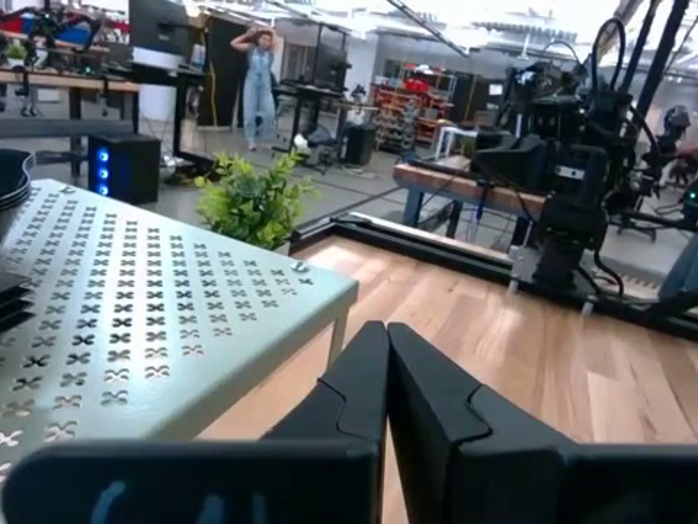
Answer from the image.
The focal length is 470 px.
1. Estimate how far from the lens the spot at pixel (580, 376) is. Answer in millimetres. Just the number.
467
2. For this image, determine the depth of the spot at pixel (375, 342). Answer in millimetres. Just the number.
92
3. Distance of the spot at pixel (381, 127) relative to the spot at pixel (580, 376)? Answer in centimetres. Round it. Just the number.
444
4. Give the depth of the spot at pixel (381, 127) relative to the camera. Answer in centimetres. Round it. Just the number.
466
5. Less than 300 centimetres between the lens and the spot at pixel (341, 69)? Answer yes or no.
no
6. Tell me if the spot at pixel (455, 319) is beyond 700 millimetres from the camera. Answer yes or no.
no
